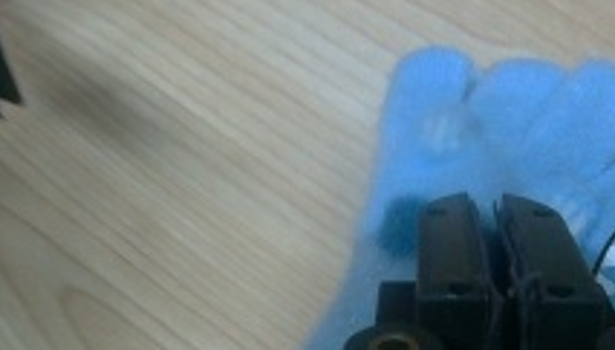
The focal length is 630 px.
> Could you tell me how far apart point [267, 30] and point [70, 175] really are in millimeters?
71 millimeters
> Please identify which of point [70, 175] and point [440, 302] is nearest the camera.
point [440, 302]
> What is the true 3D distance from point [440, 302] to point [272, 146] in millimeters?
112 millimeters
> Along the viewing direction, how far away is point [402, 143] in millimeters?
140 millimeters
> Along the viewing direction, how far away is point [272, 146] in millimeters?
181 millimeters
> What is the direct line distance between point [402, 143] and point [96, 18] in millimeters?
127 millimeters
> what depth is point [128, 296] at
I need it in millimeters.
169 millimeters
